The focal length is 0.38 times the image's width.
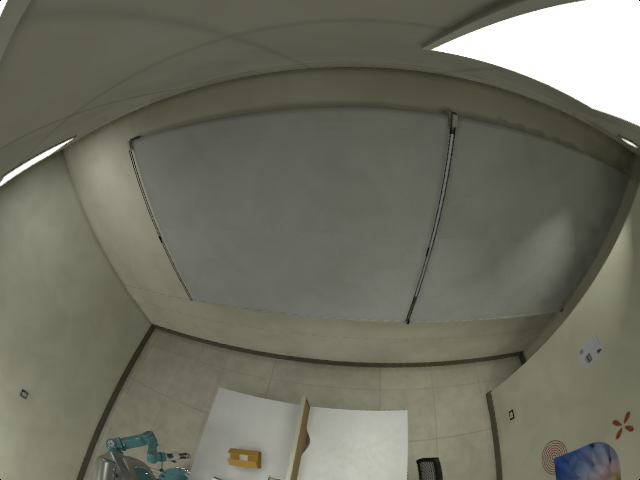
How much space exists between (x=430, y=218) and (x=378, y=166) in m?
0.413

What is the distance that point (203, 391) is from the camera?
213.6 cm

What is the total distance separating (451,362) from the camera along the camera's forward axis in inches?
87.77

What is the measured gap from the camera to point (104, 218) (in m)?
1.697

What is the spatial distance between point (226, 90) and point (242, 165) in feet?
1.398

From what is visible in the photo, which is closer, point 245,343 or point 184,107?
point 184,107

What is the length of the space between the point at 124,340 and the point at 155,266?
1428 millimetres

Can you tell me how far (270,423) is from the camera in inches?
52.88

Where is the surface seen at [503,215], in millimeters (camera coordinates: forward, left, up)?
(1113, -1067, 142)

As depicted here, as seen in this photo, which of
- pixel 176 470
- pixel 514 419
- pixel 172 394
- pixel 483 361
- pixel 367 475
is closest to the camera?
pixel 367 475

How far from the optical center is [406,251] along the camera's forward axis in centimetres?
135.4

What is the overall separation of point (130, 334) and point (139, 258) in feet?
4.409

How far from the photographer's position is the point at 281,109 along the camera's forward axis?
1012mm

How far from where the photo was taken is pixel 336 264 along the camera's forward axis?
148.1 cm

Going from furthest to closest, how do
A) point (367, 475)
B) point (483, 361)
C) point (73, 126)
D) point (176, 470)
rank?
1. point (483, 361)
2. point (176, 470)
3. point (367, 475)
4. point (73, 126)

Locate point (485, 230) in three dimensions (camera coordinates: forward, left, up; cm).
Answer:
(119.0, -97.7, 5.6)

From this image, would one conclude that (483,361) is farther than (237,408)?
Yes

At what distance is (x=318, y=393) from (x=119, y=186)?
2.717 m

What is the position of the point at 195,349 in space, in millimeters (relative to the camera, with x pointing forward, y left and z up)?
(2598, 1605, -1412)

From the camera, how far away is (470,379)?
2.063 m

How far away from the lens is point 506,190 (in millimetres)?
1028

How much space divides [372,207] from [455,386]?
2331 mm

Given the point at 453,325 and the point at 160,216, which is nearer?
the point at 160,216
